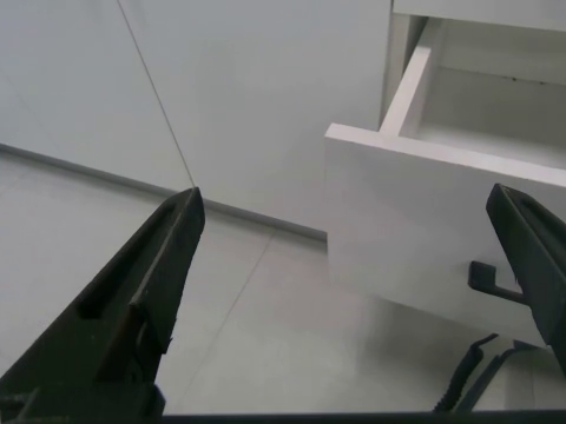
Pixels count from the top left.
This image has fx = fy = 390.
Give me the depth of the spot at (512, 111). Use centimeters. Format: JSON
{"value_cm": 53.1}

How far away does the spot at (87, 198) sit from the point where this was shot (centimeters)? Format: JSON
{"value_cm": 111.6}

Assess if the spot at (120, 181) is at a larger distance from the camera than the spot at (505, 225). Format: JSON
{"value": true}

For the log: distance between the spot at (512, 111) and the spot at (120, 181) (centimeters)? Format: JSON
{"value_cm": 99.8}

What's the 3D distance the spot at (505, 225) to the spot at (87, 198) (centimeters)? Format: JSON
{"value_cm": 117.3}

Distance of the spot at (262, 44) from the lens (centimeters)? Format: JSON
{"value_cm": 54.0}

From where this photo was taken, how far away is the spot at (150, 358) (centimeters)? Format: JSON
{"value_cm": 9.0}

